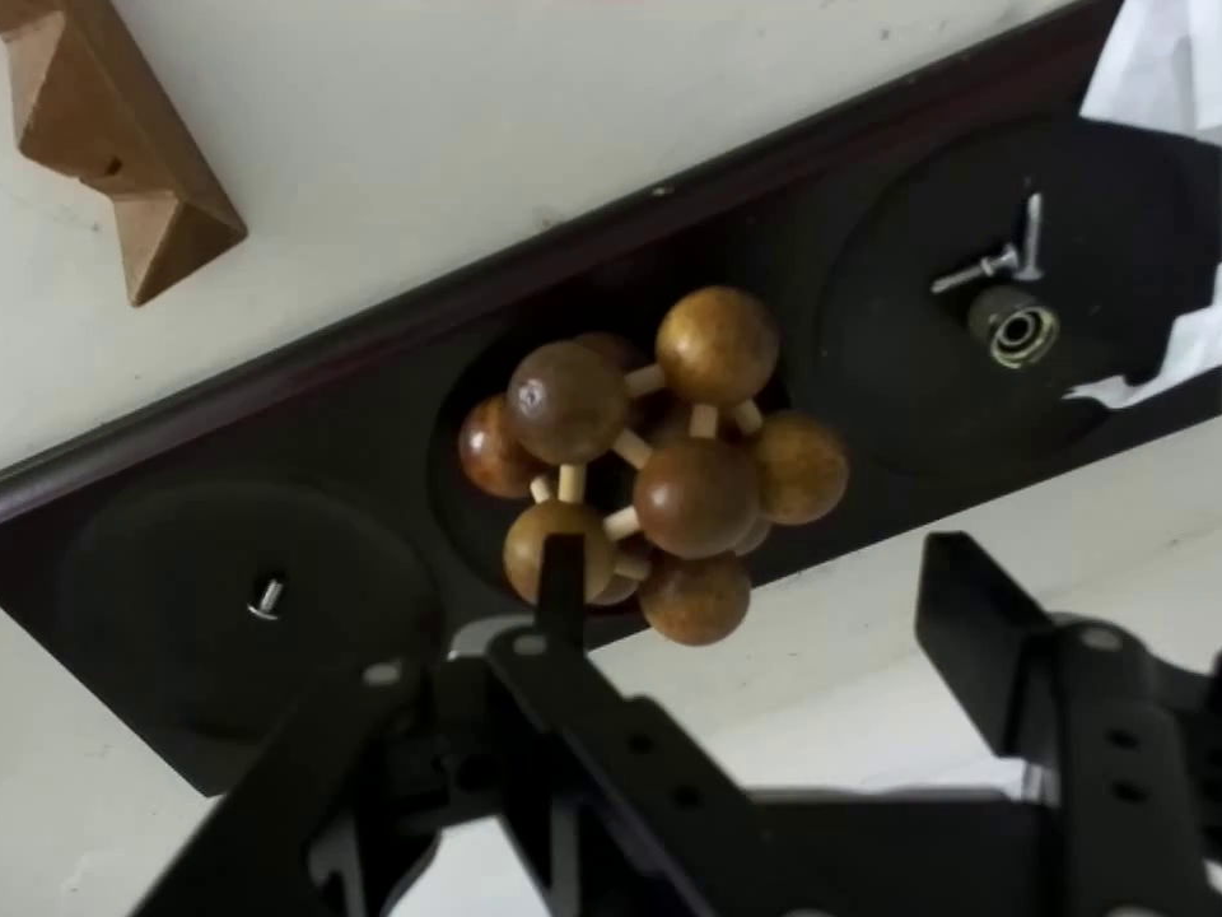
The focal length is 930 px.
(1) How about one of the wooden balls, does it exceed 1 centimeter across? (Y/N)
Solution: Y
(2) Let me check the distance from the dark rectangular board at [279, 420] to the white windowsill at [378, 139]. Tell me briefly.
Solution: Approximately 6.4 centimeters.
(3) what is distance of the dark rectangular board to the camera
Tell me briefly.
Solution: Depth: 20.4 centimeters.
